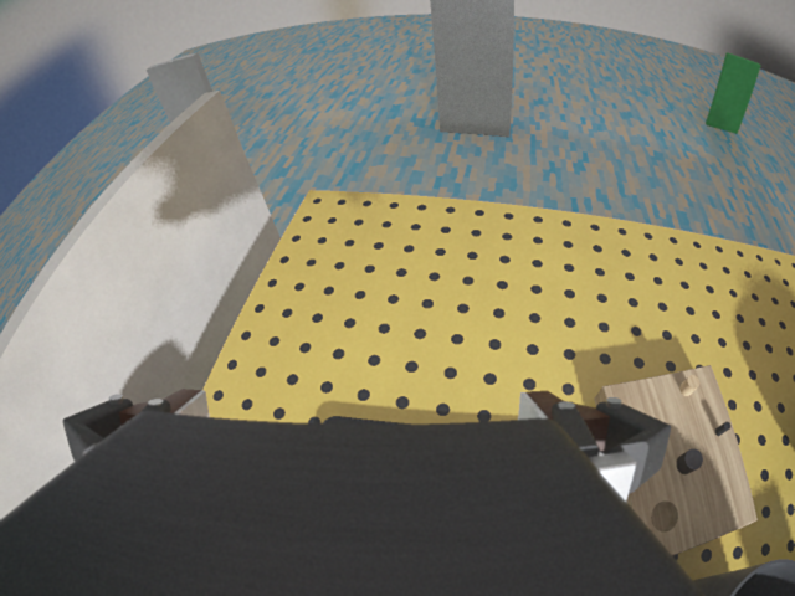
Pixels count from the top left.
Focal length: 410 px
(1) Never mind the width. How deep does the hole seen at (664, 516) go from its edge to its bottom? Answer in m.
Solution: 0.010
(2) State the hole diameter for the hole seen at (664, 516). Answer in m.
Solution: 0.018
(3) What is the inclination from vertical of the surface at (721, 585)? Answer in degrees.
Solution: 4
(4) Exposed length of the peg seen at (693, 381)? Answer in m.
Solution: 0.011
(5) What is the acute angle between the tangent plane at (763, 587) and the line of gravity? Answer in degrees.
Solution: 4
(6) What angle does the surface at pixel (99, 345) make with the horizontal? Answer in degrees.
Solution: 90
